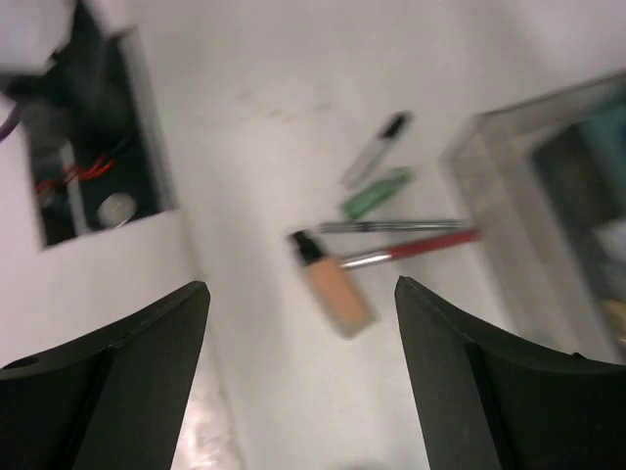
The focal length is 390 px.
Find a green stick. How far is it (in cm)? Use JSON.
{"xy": [379, 193], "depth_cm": 34.2}
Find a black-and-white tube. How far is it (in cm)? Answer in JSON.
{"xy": [374, 149], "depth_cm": 36.5}
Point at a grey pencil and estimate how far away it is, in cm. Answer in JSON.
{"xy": [390, 225], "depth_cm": 34.9}
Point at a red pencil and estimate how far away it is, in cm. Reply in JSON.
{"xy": [431, 244], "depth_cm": 34.3}
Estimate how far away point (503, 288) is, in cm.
34.3
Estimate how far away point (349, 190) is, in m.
0.358
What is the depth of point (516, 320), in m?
0.338
